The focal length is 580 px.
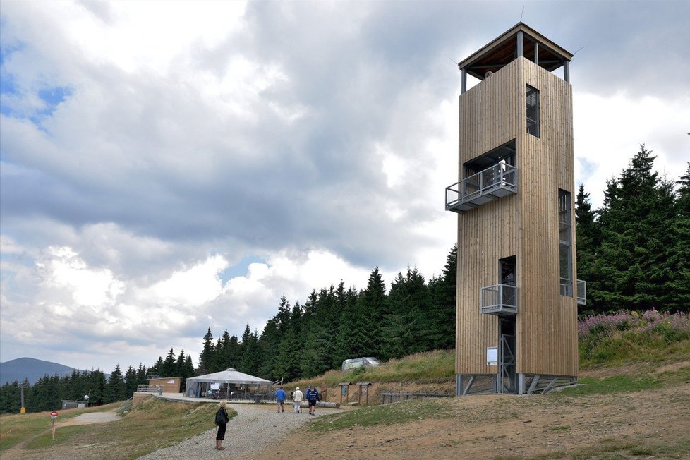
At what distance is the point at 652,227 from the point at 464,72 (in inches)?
608

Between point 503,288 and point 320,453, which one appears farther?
point 503,288

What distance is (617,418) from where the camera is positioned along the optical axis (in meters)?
14.0

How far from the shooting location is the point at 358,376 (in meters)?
43.0

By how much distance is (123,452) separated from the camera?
71.6 ft

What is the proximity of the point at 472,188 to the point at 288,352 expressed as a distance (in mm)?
53054

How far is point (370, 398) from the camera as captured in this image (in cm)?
3644

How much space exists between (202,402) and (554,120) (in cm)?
2881

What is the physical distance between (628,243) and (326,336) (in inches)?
1523

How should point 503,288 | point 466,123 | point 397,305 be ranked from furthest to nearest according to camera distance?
point 397,305 > point 466,123 > point 503,288

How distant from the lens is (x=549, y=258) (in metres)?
24.5

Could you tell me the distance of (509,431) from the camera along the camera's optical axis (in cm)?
1441

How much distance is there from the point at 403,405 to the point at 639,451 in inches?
513

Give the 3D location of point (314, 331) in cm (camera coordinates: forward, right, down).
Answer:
(7150, -380, 1253)

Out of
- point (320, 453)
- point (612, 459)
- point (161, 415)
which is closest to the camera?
point (612, 459)

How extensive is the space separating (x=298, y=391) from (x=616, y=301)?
64.7ft

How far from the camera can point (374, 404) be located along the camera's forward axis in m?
34.8

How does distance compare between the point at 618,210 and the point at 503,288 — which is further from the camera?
the point at 618,210

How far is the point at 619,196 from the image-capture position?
1772 inches

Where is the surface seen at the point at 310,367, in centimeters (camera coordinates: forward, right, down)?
(6450, -390, 1532)

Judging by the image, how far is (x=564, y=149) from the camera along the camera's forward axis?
86.3 ft

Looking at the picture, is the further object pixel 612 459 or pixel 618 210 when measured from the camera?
pixel 618 210

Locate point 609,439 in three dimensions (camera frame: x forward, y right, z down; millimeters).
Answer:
(11539, 5290, 4191)
